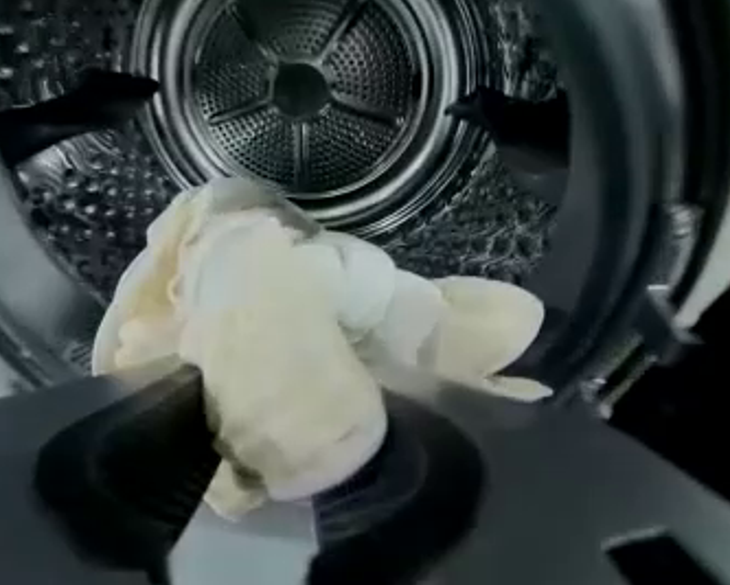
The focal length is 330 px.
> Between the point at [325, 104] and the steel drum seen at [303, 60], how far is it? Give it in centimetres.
8.3
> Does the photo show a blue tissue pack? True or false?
False.
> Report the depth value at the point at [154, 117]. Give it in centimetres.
42.2
